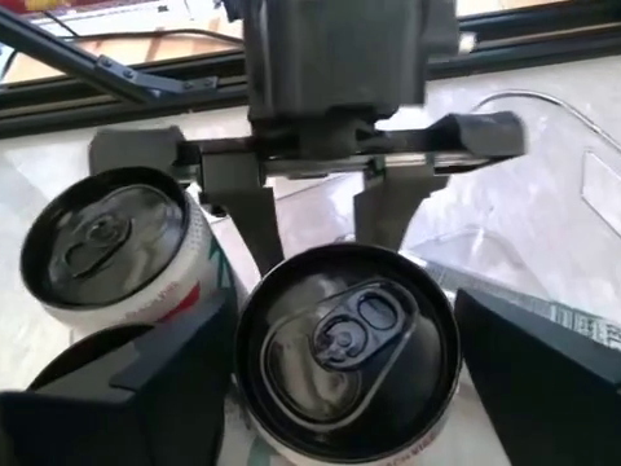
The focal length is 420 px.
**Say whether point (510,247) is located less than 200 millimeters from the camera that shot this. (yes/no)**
No.

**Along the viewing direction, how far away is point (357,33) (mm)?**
125 millimeters.

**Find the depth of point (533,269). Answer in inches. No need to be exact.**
11 inches.

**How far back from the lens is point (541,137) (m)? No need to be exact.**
0.33 meters.

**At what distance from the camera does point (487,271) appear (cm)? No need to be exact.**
28 centimeters.

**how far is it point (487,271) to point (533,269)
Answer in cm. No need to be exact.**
3 centimeters.

